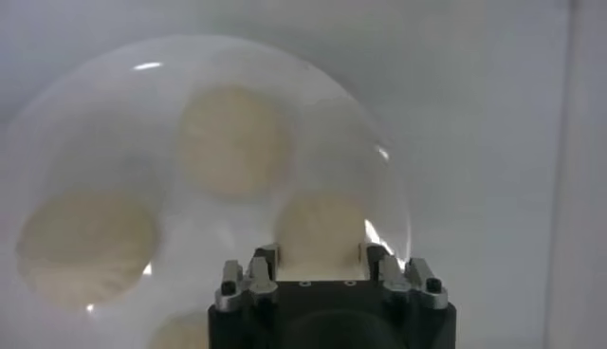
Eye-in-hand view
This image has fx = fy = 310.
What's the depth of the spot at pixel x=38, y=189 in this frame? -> 21.7 cm
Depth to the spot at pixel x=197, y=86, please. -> 23.7 cm
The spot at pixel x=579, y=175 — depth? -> 32.8 cm
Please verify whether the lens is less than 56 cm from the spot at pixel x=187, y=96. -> yes
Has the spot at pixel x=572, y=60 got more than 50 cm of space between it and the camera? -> no
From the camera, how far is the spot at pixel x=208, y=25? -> 24.6 cm
